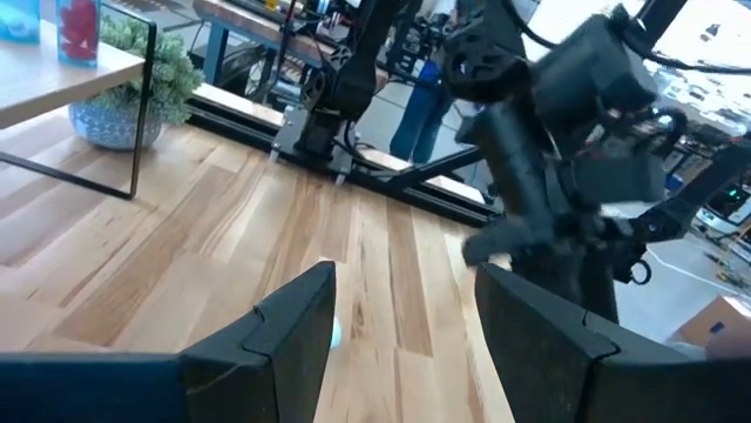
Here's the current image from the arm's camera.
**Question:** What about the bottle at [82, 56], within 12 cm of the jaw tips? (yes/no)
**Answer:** No

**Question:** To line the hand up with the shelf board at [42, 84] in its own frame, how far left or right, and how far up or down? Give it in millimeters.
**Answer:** Left 218 mm / up 52 mm

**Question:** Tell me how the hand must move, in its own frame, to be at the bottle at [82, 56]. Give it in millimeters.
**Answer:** Left 220 mm / up 69 mm / forward 192 mm

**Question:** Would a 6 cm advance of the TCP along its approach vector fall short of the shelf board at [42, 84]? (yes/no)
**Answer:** Yes

